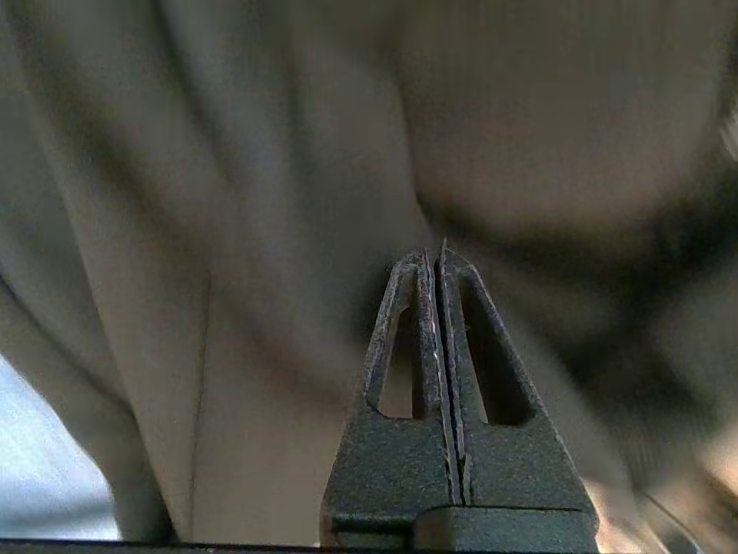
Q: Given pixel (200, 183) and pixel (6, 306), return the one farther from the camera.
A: Pixel (6, 306).
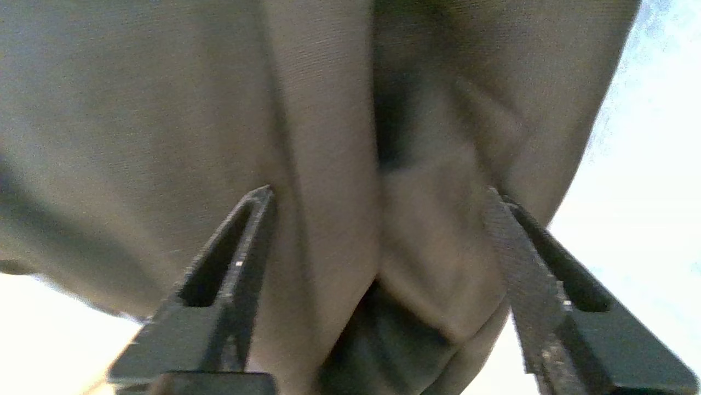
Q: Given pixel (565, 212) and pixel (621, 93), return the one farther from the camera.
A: Pixel (565, 212).
